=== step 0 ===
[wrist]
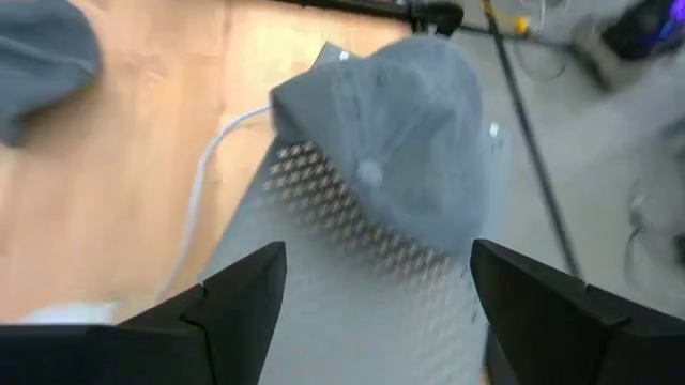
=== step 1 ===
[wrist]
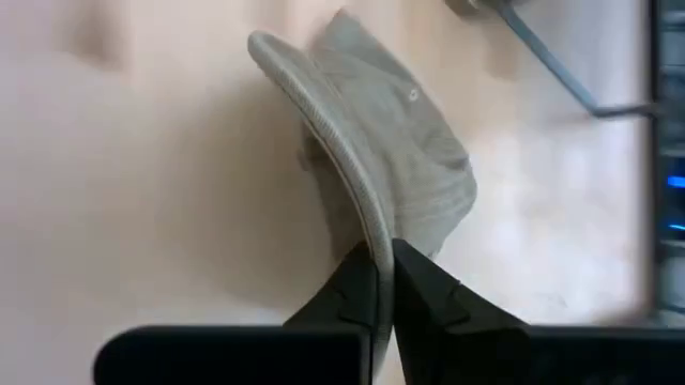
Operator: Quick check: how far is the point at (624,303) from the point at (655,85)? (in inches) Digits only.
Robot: 12.6
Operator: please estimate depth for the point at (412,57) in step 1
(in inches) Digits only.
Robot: 10.5
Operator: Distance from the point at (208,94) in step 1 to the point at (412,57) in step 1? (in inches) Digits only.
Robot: 6.2
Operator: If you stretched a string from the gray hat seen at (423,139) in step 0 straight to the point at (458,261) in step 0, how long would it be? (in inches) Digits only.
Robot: 4.8
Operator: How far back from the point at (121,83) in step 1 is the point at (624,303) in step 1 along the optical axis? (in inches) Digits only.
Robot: 11.7
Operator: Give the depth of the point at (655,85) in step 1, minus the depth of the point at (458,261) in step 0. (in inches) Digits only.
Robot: 8.9
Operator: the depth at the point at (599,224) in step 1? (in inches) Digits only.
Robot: 17.0
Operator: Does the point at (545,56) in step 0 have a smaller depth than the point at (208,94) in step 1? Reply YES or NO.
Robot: NO
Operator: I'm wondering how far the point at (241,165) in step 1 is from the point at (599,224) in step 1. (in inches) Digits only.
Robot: 17.7
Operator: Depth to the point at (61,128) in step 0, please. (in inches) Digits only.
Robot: 14.6
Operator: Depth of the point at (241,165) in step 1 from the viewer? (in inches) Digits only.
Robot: 7.9
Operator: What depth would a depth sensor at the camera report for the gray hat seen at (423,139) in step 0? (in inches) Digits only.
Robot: 7.9
